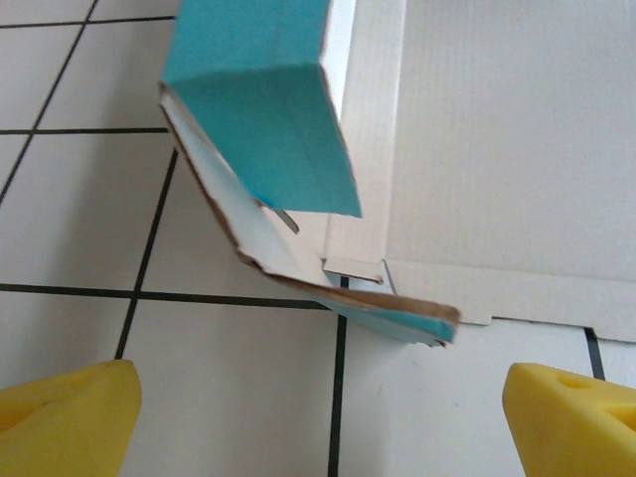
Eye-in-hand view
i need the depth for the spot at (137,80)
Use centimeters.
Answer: 25.1
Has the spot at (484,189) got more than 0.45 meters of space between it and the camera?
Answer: no
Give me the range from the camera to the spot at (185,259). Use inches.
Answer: 7.6
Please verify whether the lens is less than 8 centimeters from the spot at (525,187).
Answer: no
